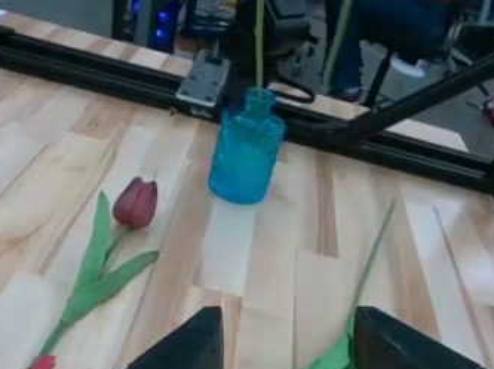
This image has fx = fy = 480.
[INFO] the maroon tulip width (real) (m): 0.033
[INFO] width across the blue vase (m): 0.061
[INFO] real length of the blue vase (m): 0.114
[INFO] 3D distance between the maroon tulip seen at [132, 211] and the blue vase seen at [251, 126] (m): 0.144
